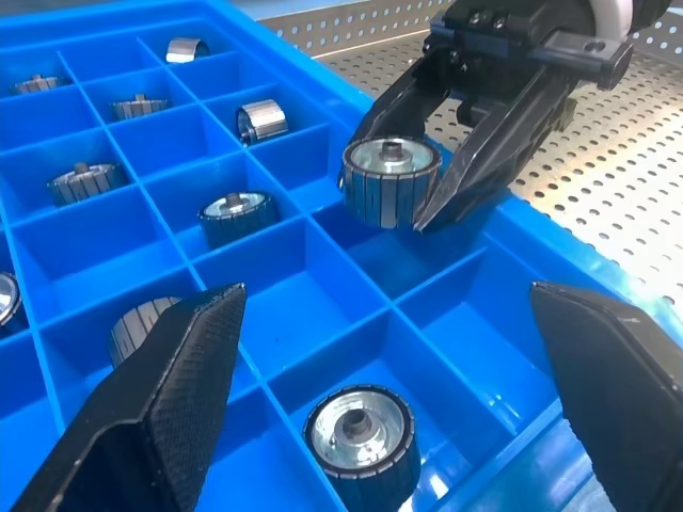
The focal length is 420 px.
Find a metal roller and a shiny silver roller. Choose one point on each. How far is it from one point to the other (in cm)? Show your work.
Metal roller: pixel (86, 181), depth: about 19.8 cm
Shiny silver roller: pixel (387, 180), depth: about 15.0 cm
Offset in the image plane: about 14.0 cm
Depth offset = 19.8 - 15.0 = 4.8 cm
Straight-line distance = sqrt(offset in the image plane^2 + depth offset^2) = sqrt(14.0^2 + 4.8^2) = 14.8 cm
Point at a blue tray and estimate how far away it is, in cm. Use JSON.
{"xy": [440, 320], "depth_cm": 18.8}
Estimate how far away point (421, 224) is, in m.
0.15
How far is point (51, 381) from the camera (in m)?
0.13
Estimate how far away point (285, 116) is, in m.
0.26
